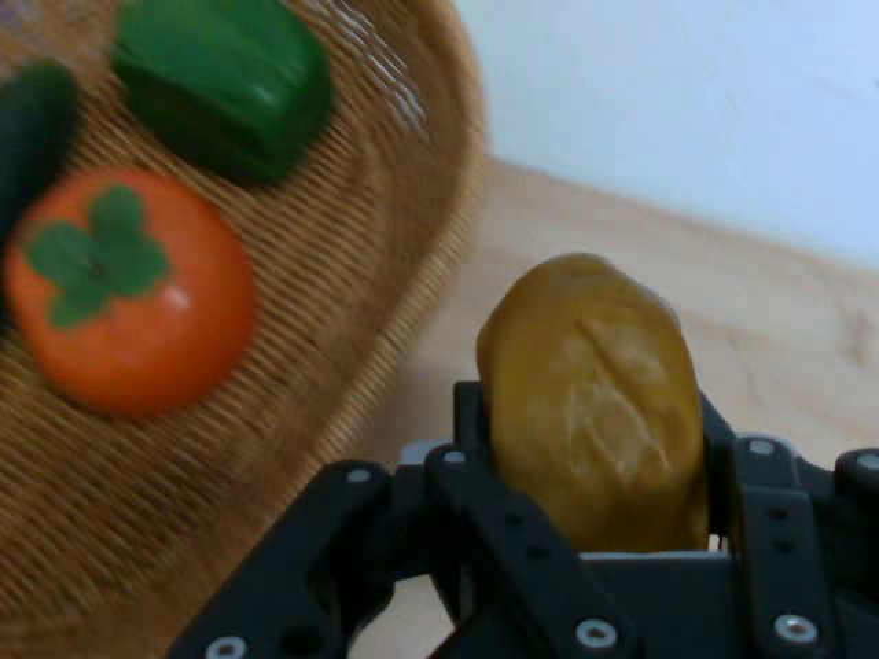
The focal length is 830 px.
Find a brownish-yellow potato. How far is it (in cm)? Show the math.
Position in the image: (595, 401)
Endpoints: (487, 412), (699, 396)
Apparent size = √((699 − 487)² + (412 − 396)²) = 213 px
True size ≈ 4.0 cm
Depth = focal length × true size / apparent size = 830 × 4.0 / 213 = 15.6 cm
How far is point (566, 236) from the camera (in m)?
0.363
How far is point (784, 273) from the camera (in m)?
0.356
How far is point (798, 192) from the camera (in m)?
0.371
